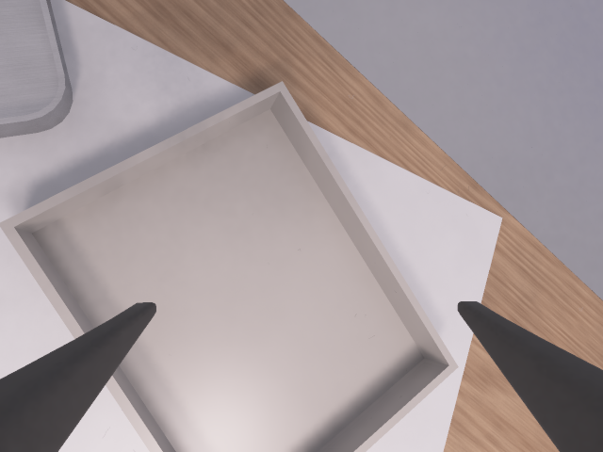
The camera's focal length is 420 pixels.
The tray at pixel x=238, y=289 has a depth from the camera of 261 mm.
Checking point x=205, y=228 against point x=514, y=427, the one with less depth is point x=205, y=228.
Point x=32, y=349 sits 228 mm from the camera.
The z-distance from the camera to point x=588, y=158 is 1647 mm.
